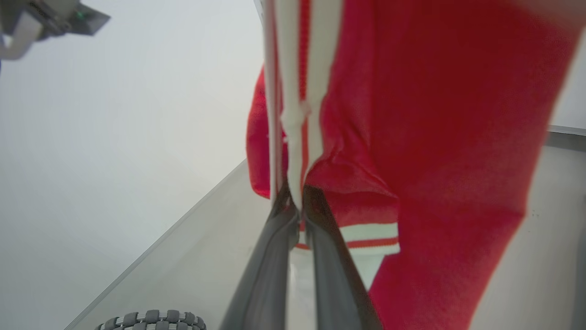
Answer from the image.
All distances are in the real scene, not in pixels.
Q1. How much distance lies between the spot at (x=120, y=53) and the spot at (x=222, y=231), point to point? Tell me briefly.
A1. My estimate is 53.1 cm.

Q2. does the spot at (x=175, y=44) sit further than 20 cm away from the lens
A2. yes

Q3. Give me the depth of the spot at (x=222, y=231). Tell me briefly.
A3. 69.3 cm, roughly.

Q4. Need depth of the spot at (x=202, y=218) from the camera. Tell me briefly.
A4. 74.7 cm or so.

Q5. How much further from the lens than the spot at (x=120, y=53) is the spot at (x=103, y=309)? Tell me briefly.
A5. It's 8.6 cm farther away.

